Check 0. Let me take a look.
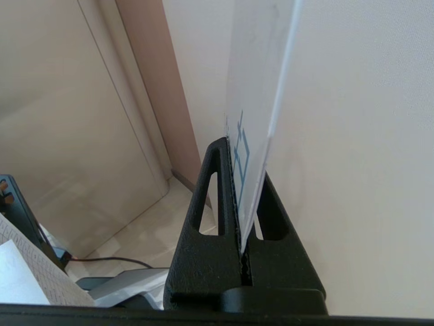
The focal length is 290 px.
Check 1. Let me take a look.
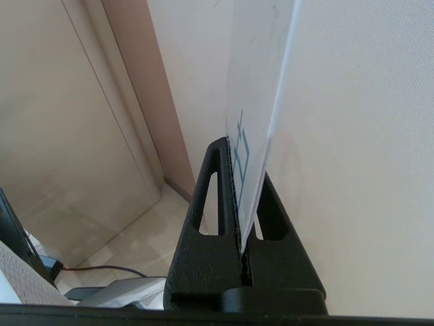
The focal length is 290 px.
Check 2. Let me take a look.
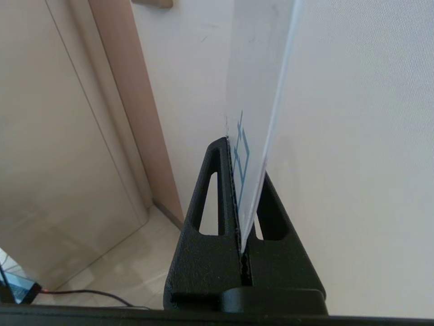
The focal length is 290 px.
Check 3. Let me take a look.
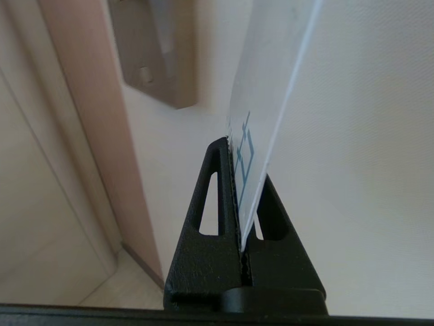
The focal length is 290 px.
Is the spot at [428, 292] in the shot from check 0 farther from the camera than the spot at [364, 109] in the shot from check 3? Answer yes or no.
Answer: Yes
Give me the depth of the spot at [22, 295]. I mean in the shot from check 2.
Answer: 91.6 cm
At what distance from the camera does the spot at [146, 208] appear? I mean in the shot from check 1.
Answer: 117.6 cm
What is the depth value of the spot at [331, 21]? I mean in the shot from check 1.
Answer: 31.0 cm
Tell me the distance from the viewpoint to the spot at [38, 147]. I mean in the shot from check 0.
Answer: 75.9 cm
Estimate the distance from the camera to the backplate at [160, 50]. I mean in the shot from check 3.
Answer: 21.9 cm
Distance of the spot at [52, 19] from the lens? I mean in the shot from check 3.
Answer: 49.3 cm
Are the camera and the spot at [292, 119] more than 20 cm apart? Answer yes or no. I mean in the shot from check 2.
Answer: Yes
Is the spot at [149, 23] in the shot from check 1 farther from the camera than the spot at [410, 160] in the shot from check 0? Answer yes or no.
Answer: Yes
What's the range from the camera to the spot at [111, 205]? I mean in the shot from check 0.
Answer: 102.8 cm
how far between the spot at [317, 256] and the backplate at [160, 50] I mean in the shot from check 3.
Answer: 21.8 cm
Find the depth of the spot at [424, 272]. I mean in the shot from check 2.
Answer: 35.8 cm
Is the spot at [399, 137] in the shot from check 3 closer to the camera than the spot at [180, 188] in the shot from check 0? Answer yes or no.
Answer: Yes
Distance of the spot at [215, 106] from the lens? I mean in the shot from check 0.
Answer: 59.2 cm
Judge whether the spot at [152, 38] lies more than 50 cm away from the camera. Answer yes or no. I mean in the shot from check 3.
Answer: No
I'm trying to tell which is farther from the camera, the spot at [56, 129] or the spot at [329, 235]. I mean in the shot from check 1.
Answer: The spot at [56, 129]
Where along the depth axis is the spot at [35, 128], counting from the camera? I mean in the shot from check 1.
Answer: 73.6 cm
